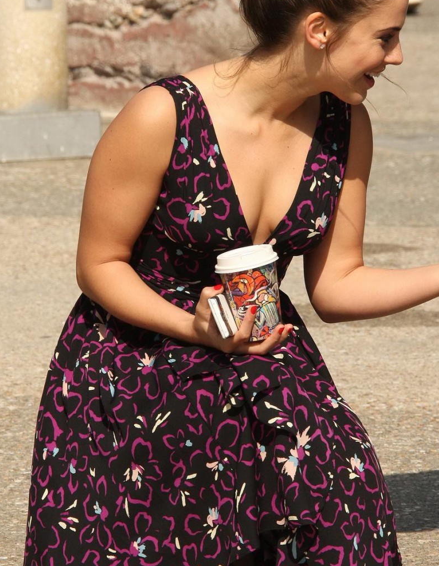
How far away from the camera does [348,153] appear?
270 inches

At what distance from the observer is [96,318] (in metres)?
6.57

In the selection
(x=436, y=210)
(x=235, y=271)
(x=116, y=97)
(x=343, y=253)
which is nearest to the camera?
(x=235, y=271)

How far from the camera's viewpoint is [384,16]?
6369mm

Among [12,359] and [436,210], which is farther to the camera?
[436,210]

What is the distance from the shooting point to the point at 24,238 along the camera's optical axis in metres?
13.1

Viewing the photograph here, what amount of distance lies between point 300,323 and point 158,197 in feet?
1.78

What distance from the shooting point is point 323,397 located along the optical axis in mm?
6387

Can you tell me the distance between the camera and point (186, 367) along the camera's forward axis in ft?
20.4

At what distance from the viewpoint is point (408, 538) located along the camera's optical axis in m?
7.36

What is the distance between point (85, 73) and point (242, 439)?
1213 cm

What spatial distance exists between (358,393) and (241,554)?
11.4 ft

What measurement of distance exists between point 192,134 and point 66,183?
8616 mm

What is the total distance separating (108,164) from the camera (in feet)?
20.8

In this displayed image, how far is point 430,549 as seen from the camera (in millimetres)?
7224

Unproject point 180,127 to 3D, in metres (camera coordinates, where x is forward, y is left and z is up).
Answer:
(6.37, 0.09, 0.34)

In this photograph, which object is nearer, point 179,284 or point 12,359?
point 179,284

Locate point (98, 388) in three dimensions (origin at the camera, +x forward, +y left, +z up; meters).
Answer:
(6.35, 0.26, -0.23)

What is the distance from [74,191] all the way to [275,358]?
27.6 ft

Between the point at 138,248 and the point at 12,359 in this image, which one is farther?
the point at 12,359

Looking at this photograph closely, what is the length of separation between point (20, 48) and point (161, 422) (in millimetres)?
9837

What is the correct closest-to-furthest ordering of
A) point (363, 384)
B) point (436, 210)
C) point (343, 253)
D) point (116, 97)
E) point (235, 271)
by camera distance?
point (235, 271) < point (343, 253) < point (363, 384) < point (436, 210) < point (116, 97)

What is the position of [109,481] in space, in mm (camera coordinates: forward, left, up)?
(6224, 235, -422)
